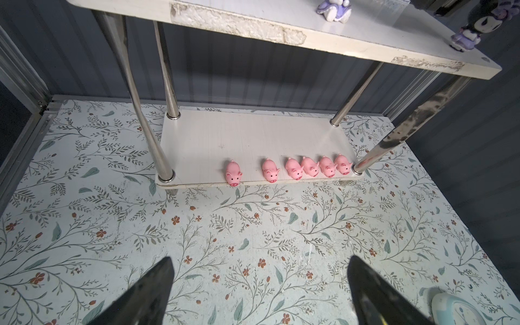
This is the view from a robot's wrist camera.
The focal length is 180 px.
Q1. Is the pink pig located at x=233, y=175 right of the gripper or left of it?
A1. In this image, the pink pig located at x=233, y=175 sits on the gripper's left.

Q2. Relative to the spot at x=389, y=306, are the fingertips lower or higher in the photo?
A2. In the photo, the fingertips appear higher than the spot at x=389, y=306.

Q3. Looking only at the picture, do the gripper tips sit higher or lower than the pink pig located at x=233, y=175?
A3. The gripper tips are lower in the picture.

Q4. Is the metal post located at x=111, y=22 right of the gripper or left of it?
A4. In this image, the metal post located at x=111, y=22 sits on the gripper's left.

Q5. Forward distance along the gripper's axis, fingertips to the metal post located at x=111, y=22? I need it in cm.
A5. The fingertips would draw level with the metal post located at x=111, y=22 after a forward move of 11.7 cm.

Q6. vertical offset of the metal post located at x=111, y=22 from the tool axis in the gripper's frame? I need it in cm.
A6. In the gripper's frame, the vertical correction needed to align with the metal post located at x=111, y=22 is 11.6 cm up.

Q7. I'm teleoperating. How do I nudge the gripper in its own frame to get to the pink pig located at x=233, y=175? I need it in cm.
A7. In the gripper frame, the offset from the fingertips to the pink pig located at x=233, y=175 is 4.9 cm left, 9.8 cm down and 25.6 cm forward.

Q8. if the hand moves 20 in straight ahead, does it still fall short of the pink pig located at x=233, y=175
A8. No.

